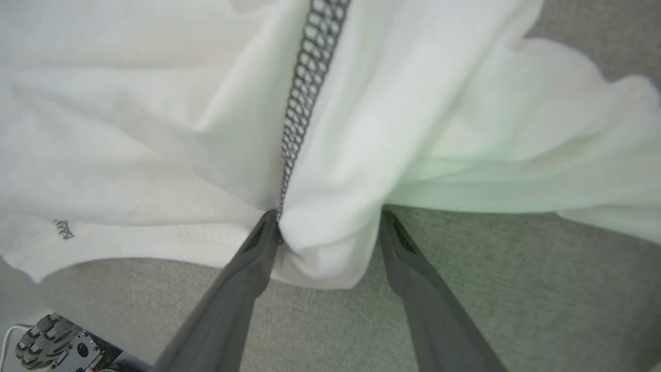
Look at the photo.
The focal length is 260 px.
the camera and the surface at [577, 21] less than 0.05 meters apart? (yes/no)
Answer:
No.
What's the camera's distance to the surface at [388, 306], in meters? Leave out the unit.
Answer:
0.104
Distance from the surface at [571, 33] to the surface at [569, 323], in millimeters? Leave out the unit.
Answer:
102
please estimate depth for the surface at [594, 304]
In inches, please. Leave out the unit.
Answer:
3.4
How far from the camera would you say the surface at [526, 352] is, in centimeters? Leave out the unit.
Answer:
9.3
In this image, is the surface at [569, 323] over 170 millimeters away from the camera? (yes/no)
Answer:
No.
